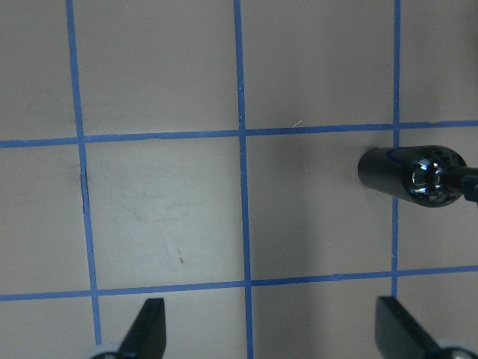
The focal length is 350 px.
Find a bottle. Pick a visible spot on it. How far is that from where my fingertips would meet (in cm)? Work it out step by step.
Where the fingertips would meet: pixel (267, 304), depth ~ 16.0 cm
Bottle: pixel (429, 176), depth ~ 37.9 cm
Ahead = object depth - fingertip depth = 37.9 - 16.0 = 21.9 cm
Right of the fingertips ~ 19.3 cm
Down from the fingertips ~ -6.1 cm
Distance = sqrt(ahead**2 + right**2 + down**2) = sqrt(21.9**2 + 19.3**2 + (-6.1)**2) = 29.8 cm
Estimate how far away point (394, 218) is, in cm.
55.3
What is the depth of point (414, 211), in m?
0.554
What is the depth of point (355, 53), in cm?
52.2
